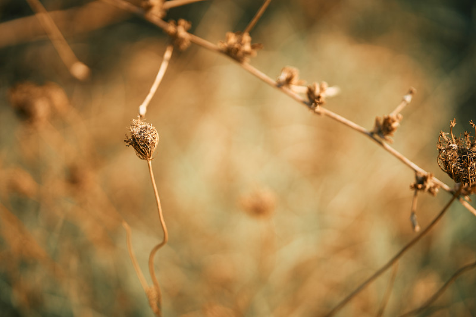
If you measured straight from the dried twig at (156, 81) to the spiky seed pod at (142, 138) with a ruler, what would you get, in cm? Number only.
3.8

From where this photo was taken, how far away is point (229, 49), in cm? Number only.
23.9

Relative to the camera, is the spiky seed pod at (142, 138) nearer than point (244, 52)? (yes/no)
Yes

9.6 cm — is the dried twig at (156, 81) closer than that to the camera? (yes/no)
No

